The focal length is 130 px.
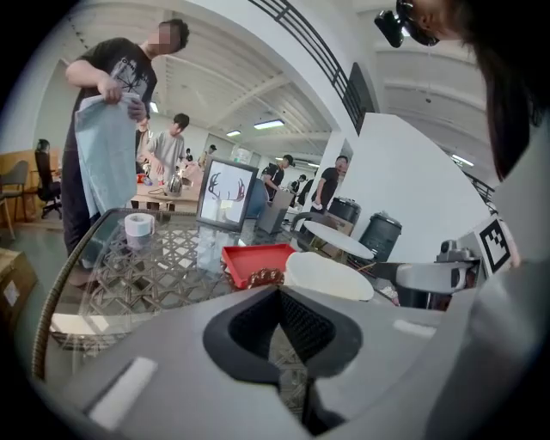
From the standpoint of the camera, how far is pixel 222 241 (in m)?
0.330

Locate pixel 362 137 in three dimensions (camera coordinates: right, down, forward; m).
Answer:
(2.060, -1.994, 2.454)

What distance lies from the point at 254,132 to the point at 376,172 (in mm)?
4210

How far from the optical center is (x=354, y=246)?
70.2 cm

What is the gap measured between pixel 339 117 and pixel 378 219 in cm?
197.1

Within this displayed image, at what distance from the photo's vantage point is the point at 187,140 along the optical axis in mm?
3975

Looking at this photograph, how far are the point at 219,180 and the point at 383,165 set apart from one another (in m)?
3.216

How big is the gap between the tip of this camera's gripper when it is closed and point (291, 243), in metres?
0.357

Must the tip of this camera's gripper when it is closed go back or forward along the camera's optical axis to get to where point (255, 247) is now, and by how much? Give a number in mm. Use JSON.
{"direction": "forward", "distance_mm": 207}

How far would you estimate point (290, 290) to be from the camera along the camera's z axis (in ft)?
0.320

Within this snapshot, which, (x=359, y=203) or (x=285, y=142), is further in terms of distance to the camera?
(x=285, y=142)

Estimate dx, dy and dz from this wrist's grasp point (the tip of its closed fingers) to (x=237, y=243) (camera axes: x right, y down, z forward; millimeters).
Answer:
(-113, 8, 234)

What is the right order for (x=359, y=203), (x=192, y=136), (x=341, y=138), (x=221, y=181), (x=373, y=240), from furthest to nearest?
(x=192, y=136)
(x=359, y=203)
(x=341, y=138)
(x=373, y=240)
(x=221, y=181)

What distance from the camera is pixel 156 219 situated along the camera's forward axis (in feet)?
0.936

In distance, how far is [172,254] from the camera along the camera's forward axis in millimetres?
215

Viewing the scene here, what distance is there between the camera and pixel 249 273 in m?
0.238

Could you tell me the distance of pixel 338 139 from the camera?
2.217 meters

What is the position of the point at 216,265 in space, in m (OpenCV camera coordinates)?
(-0.120, 0.090, 0.239)

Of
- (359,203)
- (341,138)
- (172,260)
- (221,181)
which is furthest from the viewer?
(359,203)

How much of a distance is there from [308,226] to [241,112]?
398.5 cm

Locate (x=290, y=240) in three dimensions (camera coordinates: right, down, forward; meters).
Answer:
(0.054, 0.073, 0.490)

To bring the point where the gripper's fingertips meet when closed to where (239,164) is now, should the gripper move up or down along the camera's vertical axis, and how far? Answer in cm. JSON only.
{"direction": "up", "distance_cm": 21.2}

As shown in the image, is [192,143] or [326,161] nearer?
[326,161]

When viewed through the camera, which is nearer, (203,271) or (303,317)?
(303,317)

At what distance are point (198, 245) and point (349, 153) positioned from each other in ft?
12.090

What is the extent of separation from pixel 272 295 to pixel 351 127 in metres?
3.402

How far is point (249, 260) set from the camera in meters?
0.275
